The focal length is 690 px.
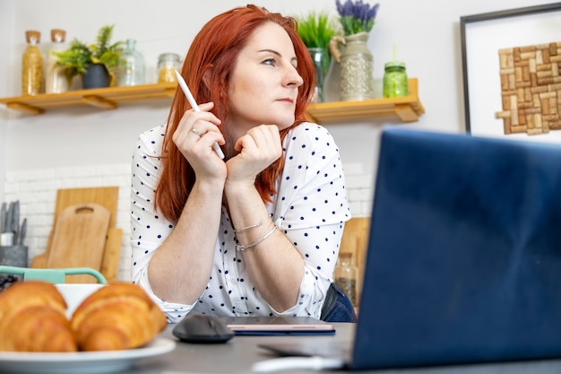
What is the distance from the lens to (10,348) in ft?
1.69

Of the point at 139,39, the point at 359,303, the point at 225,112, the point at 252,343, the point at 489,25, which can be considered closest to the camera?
the point at 359,303

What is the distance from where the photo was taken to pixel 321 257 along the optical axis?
1.38m

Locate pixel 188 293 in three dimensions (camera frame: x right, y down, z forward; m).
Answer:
(-0.18, 0.21, 1.36)

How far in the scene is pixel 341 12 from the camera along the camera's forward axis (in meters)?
2.97

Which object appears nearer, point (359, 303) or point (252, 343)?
point (359, 303)

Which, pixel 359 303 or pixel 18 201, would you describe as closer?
pixel 359 303

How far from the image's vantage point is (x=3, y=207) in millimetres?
3443

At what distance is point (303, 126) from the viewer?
1.59 meters

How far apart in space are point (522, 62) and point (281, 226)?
1796 mm

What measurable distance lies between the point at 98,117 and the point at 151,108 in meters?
0.30

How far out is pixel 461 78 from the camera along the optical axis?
114 inches

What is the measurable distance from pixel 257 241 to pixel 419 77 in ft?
6.01

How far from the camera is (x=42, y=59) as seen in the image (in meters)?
3.51

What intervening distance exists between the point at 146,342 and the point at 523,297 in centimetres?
30

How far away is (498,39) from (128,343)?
8.65 feet

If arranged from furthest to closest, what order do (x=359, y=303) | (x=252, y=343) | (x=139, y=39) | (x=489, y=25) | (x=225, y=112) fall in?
(x=139, y=39)
(x=489, y=25)
(x=225, y=112)
(x=252, y=343)
(x=359, y=303)

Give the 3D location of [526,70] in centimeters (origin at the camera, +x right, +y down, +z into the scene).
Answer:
(100, -48, 280)

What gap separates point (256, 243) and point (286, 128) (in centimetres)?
36

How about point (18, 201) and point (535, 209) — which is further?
point (18, 201)

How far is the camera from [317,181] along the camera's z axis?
4.81 feet

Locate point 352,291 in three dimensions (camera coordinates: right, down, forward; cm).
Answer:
(29, 42, 275)

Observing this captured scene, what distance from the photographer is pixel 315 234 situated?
4.57 feet
